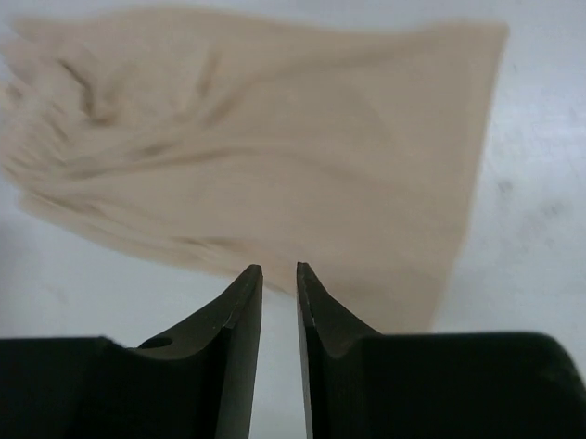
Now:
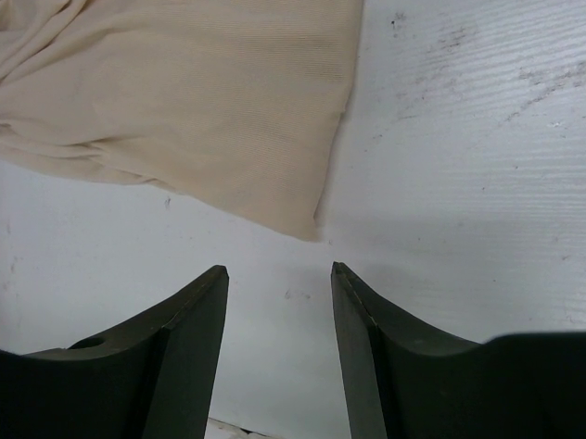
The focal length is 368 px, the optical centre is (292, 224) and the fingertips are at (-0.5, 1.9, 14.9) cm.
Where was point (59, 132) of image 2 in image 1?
[168, 225]
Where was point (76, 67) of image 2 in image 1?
[195, 173]
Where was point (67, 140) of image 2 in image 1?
[175, 233]
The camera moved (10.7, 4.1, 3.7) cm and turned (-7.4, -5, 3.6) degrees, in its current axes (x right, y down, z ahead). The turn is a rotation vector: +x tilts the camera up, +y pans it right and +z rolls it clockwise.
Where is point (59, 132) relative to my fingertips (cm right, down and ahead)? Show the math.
Match in image 1: (168, 225)
Lens distortion: small
Corrected for the turn = (168, 225) rotated by (7.4, 5, -3.6) degrees = (201, 184)
Shift in x = 201 − 59 = 142 px
Pixels from centre = 201 − 292 = -91 px
Depth = (focal length × move right − pixels from centre × move ahead) ÷ shift = (368 × 10.7 − (-91) × 3.7) ÷ 142 = (3937.6 − (-336.7)) ÷ 142 = 4274.3 ÷ 142 = 30.1 cm
Right of the camera ≈ -19.3 cm
Down from the camera ≈ -7.6 cm
From the fingertips = (right, down, depth) − fingertips = (-19.3, -7.6, 30.1) − (-0.5, 1.9, 14.9) = (-18.8, -9.5, 15.2) cm
Between the fingers? no
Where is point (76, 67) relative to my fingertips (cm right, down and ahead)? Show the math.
Match in image 1: (195, 173)
Lens distortion: small
Corrected for the turn = (195, 173) rotated by (7.4, 5, -3.6) degrees = (222, 130)
Shift in x = 222 − 76 = 146 px
Pixels from centre = 222 − 292 = -70 px
Depth = (focal length × move right − pixels from centre × move ahead) ÷ shift = (368 × 10.7 − (-70) × 3.7) ÷ 146 = (3937.6 − (-259)) ÷ 146 = 4196.6 ÷ 146 = 28.7 cm
Right of the camera ≈ -17.0 cm
Down from the camera ≈ -12.5 cm
From the fingertips = (right, down, depth) − fingertips = (-17.0, -12.5, 28.7) − (-0.5, 1.9, 14.9) = (-16.5, -14.4, 13.8) cm
Between the fingers? no
